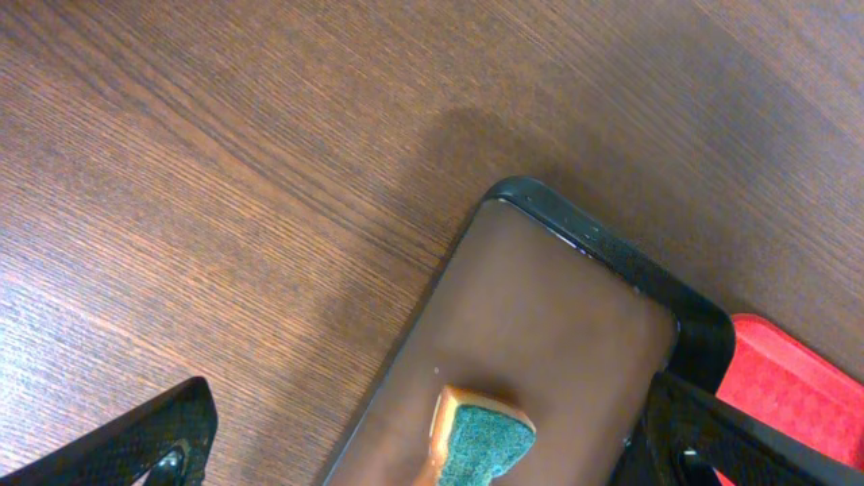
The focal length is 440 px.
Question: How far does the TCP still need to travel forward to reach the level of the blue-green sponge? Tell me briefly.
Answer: I'd say 9.8 centimeters.

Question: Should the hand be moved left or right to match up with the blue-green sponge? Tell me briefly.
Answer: Right, that's it.

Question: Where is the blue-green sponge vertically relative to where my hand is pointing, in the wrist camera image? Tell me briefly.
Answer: Target offset 12.9 centimeters down.

